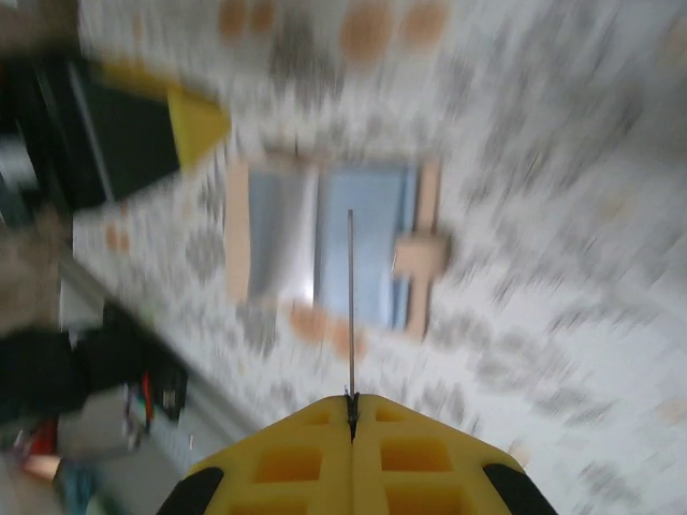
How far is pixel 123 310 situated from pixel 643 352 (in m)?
0.533

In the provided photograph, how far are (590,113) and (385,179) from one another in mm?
111

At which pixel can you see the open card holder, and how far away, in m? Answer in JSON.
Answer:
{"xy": [281, 239], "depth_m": 0.299}

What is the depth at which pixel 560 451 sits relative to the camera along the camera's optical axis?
0.202 meters

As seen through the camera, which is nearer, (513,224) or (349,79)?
(513,224)

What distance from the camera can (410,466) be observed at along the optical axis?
7.1cm

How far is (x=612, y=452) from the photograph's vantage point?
0.188 m

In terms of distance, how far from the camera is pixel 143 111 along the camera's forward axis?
17.5 cm

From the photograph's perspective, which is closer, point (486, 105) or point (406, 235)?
point (486, 105)

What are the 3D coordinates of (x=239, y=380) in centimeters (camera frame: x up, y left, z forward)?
(-11.0, 9.5, 37.3)

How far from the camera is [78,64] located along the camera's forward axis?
0.550ft

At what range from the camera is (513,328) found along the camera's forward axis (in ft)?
0.697

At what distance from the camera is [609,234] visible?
0.182m

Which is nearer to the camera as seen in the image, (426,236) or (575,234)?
(575,234)

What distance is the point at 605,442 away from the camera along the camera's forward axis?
0.620 ft

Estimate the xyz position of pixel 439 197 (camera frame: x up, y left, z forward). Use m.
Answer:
(0.033, -0.052, 0.233)

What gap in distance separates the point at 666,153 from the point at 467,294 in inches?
4.21

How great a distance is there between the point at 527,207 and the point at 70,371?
0.436 m
